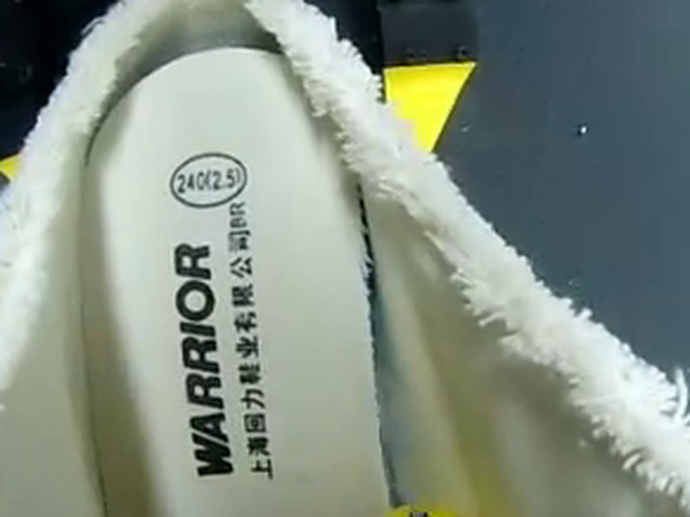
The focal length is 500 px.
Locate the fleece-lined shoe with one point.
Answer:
[537,366]

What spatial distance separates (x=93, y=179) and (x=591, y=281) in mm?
130

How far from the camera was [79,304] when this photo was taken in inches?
3.60

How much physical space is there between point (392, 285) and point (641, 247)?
8.9cm

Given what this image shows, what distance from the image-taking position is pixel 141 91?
9.8 cm

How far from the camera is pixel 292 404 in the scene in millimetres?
95

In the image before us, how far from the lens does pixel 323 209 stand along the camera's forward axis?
9.9 cm

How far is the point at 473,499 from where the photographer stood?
87 mm

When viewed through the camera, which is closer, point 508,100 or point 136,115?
point 136,115

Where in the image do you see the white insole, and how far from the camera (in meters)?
(228,366), 0.095 meters

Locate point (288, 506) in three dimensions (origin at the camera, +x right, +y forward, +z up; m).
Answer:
(-0.013, 0.092, -0.049)

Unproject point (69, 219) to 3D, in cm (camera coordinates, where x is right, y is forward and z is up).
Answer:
(-5.4, 8.7, 0.9)

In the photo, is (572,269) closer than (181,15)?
No

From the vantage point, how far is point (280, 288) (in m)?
0.10

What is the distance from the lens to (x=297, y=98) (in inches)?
3.90

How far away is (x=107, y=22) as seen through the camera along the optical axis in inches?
3.47

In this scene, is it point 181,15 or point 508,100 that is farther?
point 508,100

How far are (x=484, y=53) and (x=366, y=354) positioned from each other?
0.10 metres

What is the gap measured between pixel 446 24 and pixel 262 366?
0.08m
